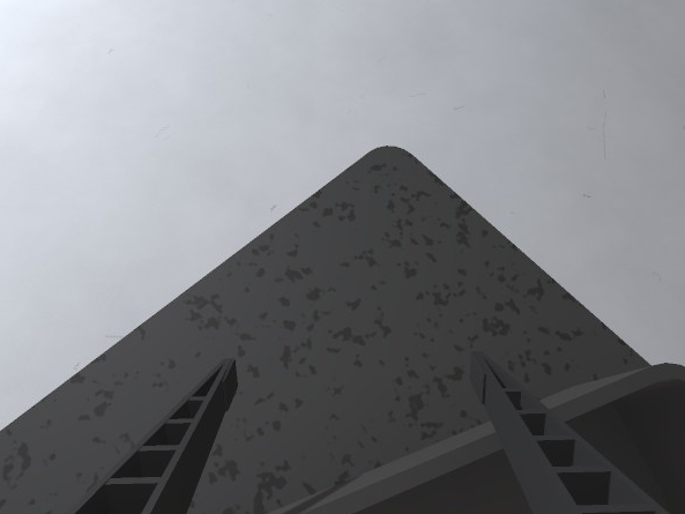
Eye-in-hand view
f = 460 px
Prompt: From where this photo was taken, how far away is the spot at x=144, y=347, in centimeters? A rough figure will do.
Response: It's about 21cm away.

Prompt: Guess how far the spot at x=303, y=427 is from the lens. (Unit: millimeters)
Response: Roughly 199mm from the viewpoint.

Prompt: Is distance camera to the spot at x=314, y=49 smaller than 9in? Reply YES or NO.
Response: NO

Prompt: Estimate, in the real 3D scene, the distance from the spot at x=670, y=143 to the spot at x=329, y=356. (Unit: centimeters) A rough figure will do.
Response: That's roughly 24cm.

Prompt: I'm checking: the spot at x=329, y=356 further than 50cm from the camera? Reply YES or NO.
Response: NO

